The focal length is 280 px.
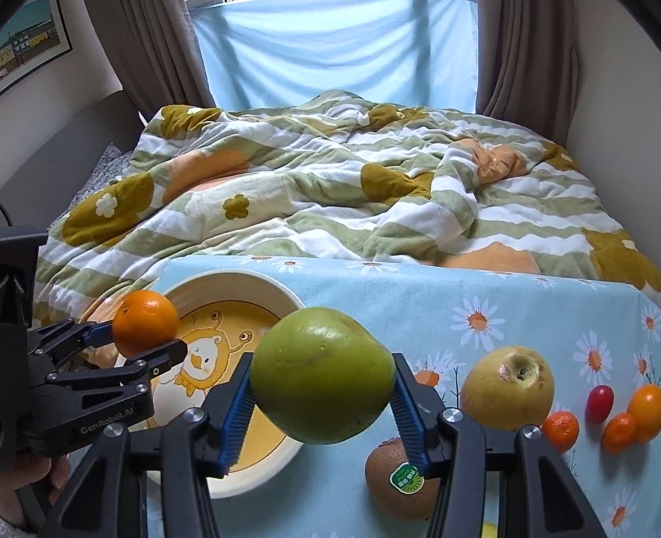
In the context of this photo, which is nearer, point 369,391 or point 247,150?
point 369,391

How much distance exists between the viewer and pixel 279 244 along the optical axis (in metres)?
0.519

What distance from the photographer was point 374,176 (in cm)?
61.0

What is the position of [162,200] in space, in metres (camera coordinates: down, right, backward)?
(-0.201, -0.468, -0.683)

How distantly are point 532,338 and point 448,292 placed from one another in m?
0.096

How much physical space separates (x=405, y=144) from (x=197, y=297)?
753 mm

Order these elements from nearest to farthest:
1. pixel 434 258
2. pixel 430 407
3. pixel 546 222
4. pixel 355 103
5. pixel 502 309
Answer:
pixel 430 407, pixel 502 309, pixel 434 258, pixel 546 222, pixel 355 103

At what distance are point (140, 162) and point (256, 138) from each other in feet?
1.480

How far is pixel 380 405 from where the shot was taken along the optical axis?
0.087 metres

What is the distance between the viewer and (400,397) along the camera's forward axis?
8.8 cm

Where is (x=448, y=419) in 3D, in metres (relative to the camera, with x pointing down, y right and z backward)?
(0.042, 0.034, -0.068)

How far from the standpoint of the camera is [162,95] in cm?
100.6

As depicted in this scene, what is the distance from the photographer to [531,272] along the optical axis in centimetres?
41.3

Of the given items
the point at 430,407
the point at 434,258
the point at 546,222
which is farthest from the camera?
the point at 546,222

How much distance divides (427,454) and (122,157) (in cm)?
141.2

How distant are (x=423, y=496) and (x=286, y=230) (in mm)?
528

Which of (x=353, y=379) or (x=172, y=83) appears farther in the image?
(x=172, y=83)

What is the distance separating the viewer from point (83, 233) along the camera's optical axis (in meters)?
0.589

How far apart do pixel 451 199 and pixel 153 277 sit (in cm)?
67.4

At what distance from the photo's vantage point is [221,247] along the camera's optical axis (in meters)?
0.612

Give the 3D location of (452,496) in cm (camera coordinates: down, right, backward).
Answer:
(4.7, 2.7, -4.1)

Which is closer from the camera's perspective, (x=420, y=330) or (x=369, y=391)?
(x=369, y=391)

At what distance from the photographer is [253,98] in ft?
4.092
